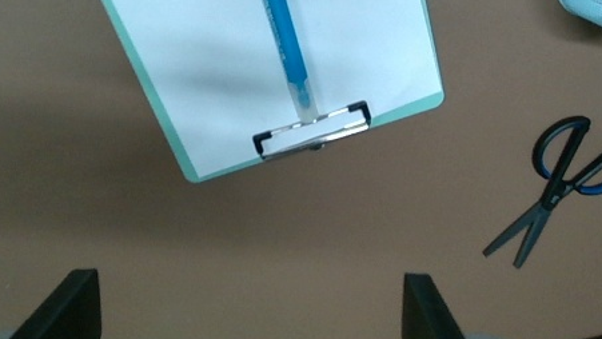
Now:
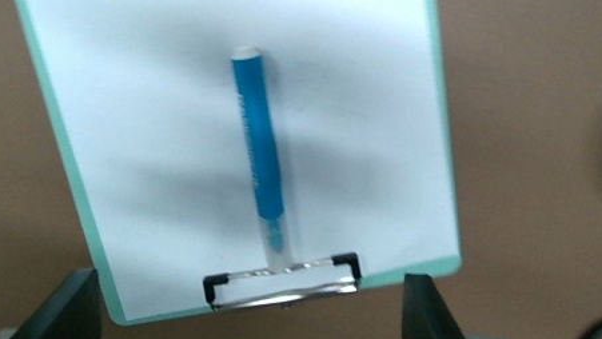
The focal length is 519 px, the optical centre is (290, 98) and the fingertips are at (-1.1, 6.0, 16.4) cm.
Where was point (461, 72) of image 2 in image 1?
out of view
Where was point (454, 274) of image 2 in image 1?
[440, 105]
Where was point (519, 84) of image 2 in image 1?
out of view
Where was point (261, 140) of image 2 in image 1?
[283, 24]
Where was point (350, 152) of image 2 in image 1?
[351, 23]
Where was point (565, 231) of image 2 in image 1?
[520, 61]
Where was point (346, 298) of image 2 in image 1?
[361, 135]
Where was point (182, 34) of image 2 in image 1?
out of view
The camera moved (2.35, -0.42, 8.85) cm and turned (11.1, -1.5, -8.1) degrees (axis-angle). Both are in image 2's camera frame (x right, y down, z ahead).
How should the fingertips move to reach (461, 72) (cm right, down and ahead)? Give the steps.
In image 1: out of view, so can't triangulate
Estimated depth ≈ 29.1 cm
Right of the camera = (x − centre x) × depth / focal length = (461 − 290) × 29.1 / 519 = 9.6 cm
Down from the camera = (y − centre y) × depth / focal length = (72 − 98) × 29.1 / 519 = -1.5 cm
From the fingertips = (right, down, depth) − fingertips = (9.6, -1.5, 29.1) − (-1.1, 6.0, 16.4) = (10.7, -7.5, 12.7) cm
Would the fingertips close on that exact spot? no
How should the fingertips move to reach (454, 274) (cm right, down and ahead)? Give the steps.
In image 1: (440, 105)
Lens distortion: small
Corrected for the turn = (440, 105) rotated by (-11.1, 1.5, 8.1) degrees = (449, 230)
Disparity in y = 230 − 274 = -44 px
Pixels from centre = 230 − 98 = 132 px
Depth = (focal length × move down − pixels from centre × move ahead) / disparity = (519 × (-0.42) − 132 × 8.85) / (-44) = (-217.98 − 1168.2) / (-44) = -1386.18 / (-44) = 31.5 cm
Right of the camera = (x − centre x) × depth / focal length = (454 − 290) × 31.5 / 519 = 10.0 cm
Down from the camera = (y − centre y) × depth / focal length = (274 − 98) × 31.5 / 519 = 10.7 cm
From the fingertips = (right, down, depth) − fingertips = (10.0, 10.7, 31.5) − (-1.1, 6.0, 16.4) = (11.1, 4.7, 15.1) cm
Would the fingertips close on that exact spot? no
